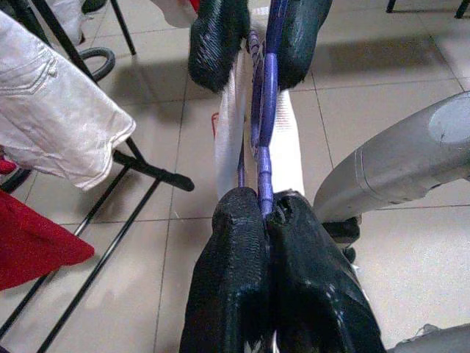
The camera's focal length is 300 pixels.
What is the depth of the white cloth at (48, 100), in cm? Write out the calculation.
True size ≈ 20.9 cm
Opposite edges: (7, 155), (74, 66)
Size in pixels = √((74 − 7)² + (155 − 66)²) = 111 px
Distance from the camera = focal length × true size / size in pixels = 300 × 20.9 / 111 = 56.5 cm
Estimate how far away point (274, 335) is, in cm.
6.5
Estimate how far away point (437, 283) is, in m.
0.79
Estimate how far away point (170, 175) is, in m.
1.02
